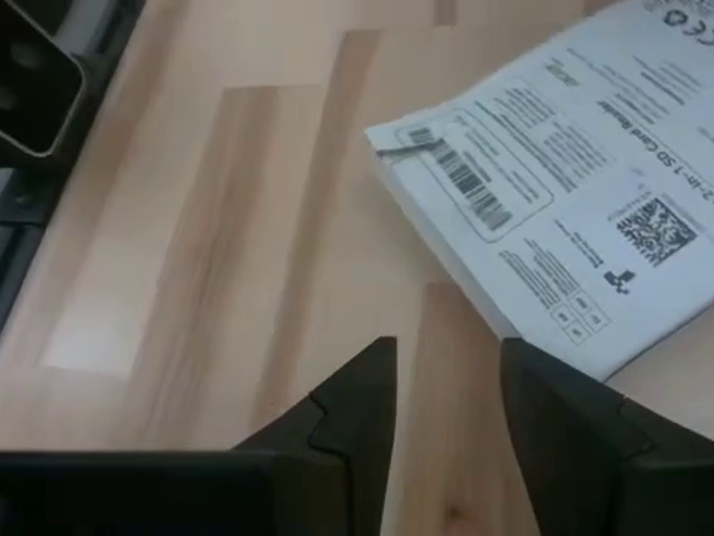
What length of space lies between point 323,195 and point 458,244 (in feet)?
0.19

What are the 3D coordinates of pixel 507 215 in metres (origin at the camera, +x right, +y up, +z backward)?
(0.039, 0.014, -0.121)

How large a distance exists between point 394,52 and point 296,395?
12.7cm

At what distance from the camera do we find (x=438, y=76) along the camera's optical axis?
170 mm

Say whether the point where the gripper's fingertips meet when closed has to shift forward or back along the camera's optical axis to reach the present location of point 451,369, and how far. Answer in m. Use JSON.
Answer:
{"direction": "forward", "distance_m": 0.022}

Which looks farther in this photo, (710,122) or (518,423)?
(710,122)

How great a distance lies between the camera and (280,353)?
146 mm

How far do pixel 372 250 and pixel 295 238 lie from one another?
0.088 feet

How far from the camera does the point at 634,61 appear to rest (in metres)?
0.13

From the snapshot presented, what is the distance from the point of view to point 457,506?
4.59 inches

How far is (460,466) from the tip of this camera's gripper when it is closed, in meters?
0.03

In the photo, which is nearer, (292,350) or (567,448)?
(567,448)

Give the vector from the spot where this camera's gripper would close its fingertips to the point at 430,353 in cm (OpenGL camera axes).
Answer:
(-0.1, -0.5, -2.6)

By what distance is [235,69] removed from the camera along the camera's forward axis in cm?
20.0

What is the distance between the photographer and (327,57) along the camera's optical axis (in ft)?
0.62

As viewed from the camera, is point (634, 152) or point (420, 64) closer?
point (634, 152)

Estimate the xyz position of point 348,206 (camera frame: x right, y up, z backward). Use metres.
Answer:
(-0.002, 0.020, -0.159)

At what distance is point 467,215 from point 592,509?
0.252ft

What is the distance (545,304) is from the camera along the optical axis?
0.11 m

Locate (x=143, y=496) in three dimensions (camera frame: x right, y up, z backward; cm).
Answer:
(-1.6, -1.7, -3.8)

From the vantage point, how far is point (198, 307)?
160mm

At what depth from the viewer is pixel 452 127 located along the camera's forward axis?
137 millimetres

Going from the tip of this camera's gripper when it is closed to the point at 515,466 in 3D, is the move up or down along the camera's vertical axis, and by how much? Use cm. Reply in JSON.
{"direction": "down", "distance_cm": 3.0}

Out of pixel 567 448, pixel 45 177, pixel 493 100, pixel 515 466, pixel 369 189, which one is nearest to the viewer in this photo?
pixel 567 448

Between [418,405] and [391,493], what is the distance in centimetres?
2.3

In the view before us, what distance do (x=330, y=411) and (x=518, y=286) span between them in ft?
0.20

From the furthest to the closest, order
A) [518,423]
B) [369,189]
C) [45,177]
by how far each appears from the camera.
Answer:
[45,177] > [369,189] > [518,423]
